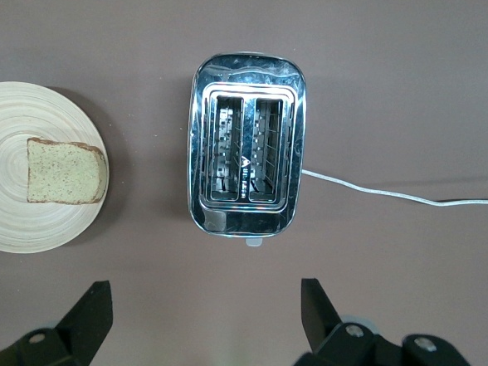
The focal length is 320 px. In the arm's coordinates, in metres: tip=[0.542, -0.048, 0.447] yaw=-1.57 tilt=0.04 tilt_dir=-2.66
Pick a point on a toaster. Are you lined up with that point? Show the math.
Toaster: pixel (246, 114)
Going straight down, the gripper lands at: (214, 181)
Offset right in the image ≈ 0.044 m
Offset up in the image ≈ 0.090 m
Image right, in the arm's axes = (cos(yaw), sin(yaw)) = (cos(-1.57), sin(-1.57)) = (0.001, -1.000)
Image up, in the arm's axes = (-sin(yaw), cos(yaw)) = (1.000, 0.001)
Move = offset right × image right + offset up × image up = 0.044 × (0.001, -1.000) + 0.090 × (1.000, 0.001) = (0.090, -0.044) m
New position = tip + move = (0.542, -0.048) + (0.090, -0.044) = (0.632, -0.092) m
Length of the move = √(0.090² + (-0.044)²) = 0.100 m
Lined up (within 0.02 m)? 0.100 ≥ 0.02, so no
